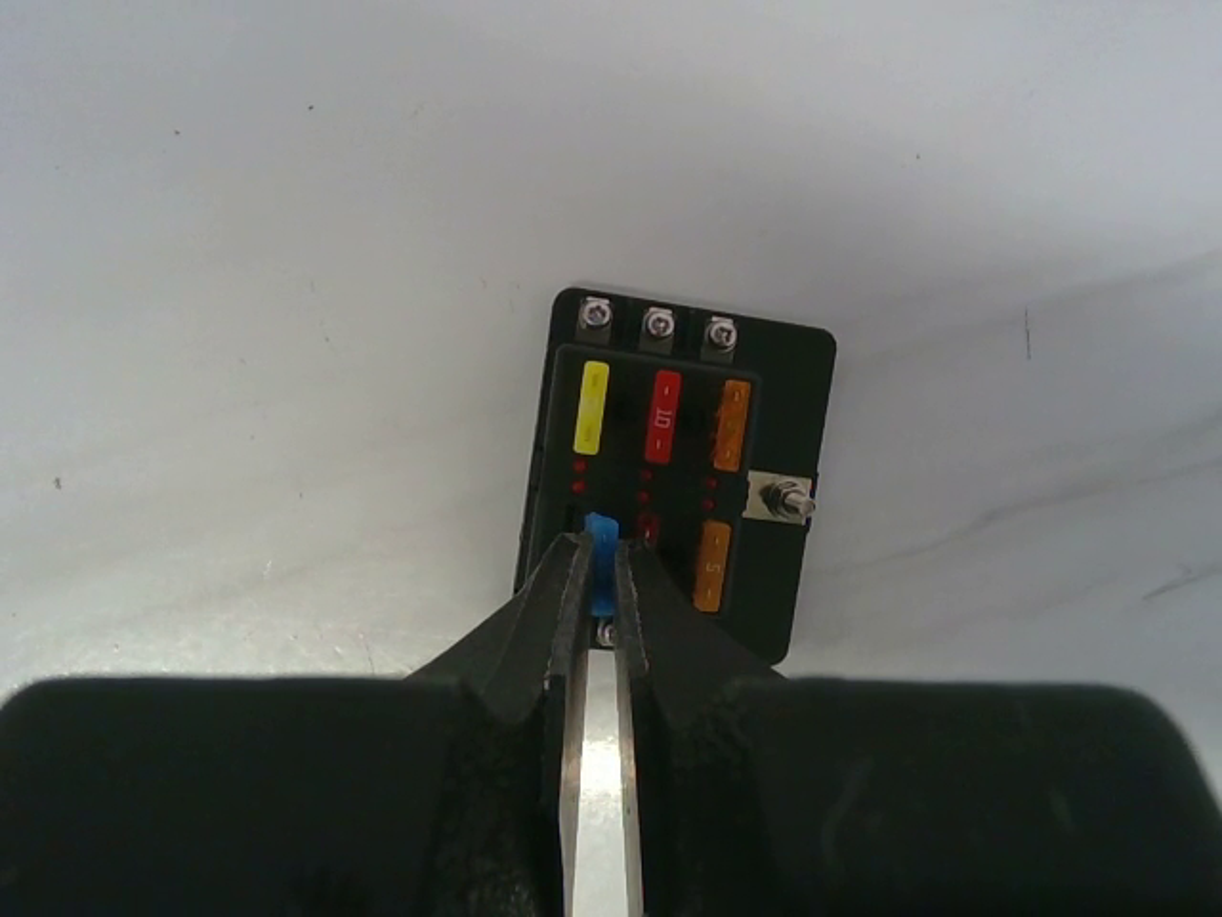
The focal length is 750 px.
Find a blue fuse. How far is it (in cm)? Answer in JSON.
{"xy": [604, 530], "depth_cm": 14.5}
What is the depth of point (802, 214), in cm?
18.5
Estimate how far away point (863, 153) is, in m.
0.186
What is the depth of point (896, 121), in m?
0.186
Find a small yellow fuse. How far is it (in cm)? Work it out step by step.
Pixel: (596, 373)
Edge pixels: (585, 452), (597, 362)
Span in the image = sqrt((597 - 585)^2 + (452 - 362)^2) = 91 px
Real span: about 2.0 cm
Distance = focal length * real span / span in the image = 750 * 2.0 / 91 = 16.5 cm
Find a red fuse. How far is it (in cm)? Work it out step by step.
Pixel: (663, 405)
Edge pixels: (656, 463), (669, 370)
Span in the image = sqrt((669 - 656)^2 + (463 - 370)^2) = 94 px
Real span: about 2.1 cm
Distance = focal length * real span / span in the image = 750 * 2.1 / 94 = 16.8 cm
